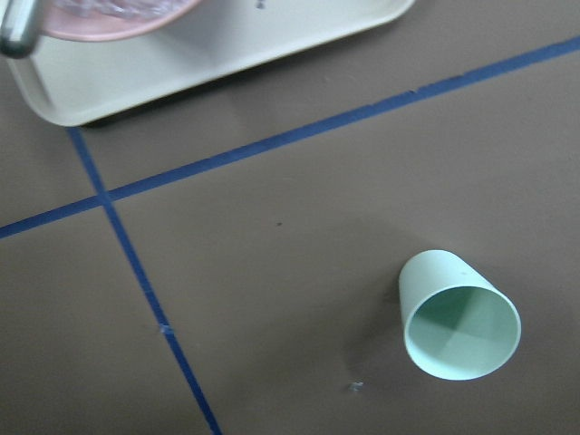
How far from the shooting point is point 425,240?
350 mm

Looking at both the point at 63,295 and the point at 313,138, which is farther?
the point at 63,295

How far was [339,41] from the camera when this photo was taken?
12.05 inches

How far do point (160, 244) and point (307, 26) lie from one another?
213 mm

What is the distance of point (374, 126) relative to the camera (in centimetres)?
32.3

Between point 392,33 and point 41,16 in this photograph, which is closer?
point 41,16

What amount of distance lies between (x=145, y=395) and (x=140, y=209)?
0.195 m

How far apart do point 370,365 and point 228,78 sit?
0.281 m

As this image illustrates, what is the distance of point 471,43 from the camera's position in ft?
0.988

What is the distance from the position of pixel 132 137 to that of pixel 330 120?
158 millimetres

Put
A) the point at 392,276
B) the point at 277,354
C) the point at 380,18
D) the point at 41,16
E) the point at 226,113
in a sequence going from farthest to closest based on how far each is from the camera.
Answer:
the point at 277,354 → the point at 392,276 → the point at 226,113 → the point at 380,18 → the point at 41,16

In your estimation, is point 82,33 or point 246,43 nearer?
point 82,33

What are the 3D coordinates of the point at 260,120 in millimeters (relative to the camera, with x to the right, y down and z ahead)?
(-23, -77, 328)

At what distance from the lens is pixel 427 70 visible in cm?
30.8

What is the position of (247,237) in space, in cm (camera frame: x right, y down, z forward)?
(-3.6, 1.5, 36.0)

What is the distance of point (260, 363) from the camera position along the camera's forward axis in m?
0.399

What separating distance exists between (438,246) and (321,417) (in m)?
0.205

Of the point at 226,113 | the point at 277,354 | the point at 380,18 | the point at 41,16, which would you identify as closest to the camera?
the point at 41,16

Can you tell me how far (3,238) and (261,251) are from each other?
232 mm

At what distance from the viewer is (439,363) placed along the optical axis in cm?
30.8

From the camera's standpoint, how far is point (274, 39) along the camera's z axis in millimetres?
304

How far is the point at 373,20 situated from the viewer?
0.296 meters

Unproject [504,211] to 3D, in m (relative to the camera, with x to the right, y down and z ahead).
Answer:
(0.171, -0.007, 0.338)
